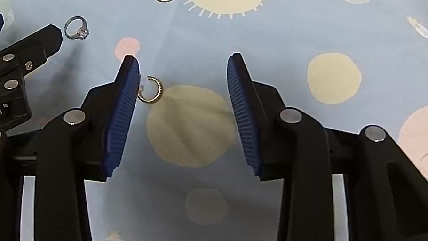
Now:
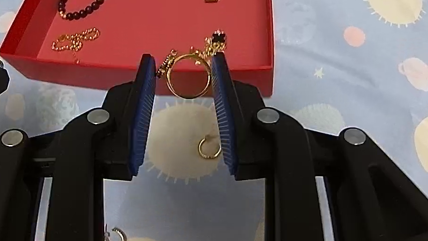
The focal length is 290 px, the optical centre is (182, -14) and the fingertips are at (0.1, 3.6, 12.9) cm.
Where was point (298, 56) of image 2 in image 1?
out of view
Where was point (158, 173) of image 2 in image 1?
[201, 11]
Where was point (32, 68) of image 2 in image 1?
out of view
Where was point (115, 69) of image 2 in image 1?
out of view
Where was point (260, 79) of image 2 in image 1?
out of view
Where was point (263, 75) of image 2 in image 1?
out of view
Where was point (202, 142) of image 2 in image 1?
out of view
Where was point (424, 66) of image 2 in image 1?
out of view
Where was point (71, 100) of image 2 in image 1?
out of view
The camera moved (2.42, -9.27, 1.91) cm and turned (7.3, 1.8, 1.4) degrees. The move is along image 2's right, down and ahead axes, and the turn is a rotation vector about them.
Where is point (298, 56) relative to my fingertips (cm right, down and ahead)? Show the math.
Same point in image 1: out of view, so can't triangulate
Estimated depth ≈ 21.4 cm
Right of the camera ≈ 9.3 cm
Down from the camera ≈ 5.6 cm
From the fingertips = (right, down, depth) - fingertips = (9.3, 5.6, 21.4) - (0.1, 3.6, 12.9) = (9.2, 2.0, 8.5) cm
Between the fingers? no
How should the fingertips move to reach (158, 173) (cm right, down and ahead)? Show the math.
Same point in image 1: (201, 11)
Lens distortion: too large to triangulate
Estimated depth ≈ 17.8 cm
Right of the camera ≈ -1.7 cm
Down from the camera ≈ 13.6 cm
From the fingertips = (right, down, depth) - fingertips = (-1.7, 13.6, 17.8) - (0.1, 3.6, 12.9) = (-1.8, 10.0, 4.9) cm
Between the fingers? no
